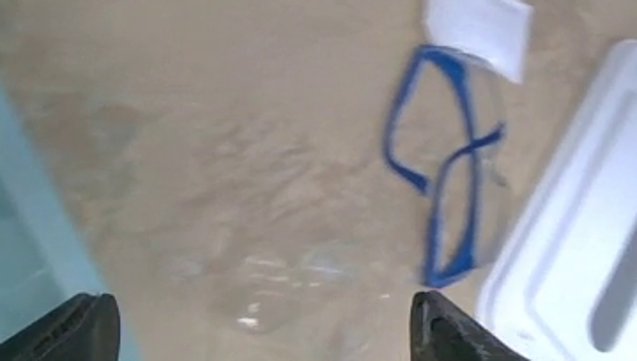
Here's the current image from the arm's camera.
**Question:** How far does the spot at pixel column 55, row 124 lie from the point of view of this shot?
**Answer:** 352 mm

**Question:** From this vantage point, how far off is the spot at pixel column 616, row 66?
**Answer:** 593 mm

**Question:** Tell me the distance from the viewpoint to the spot at pixel column 75, row 30.
**Answer:** 360 mm

**Question:** how far is it the spot at pixel column 521, row 199 to the spot at pixel column 75, row 30
**Answer:** 320 mm

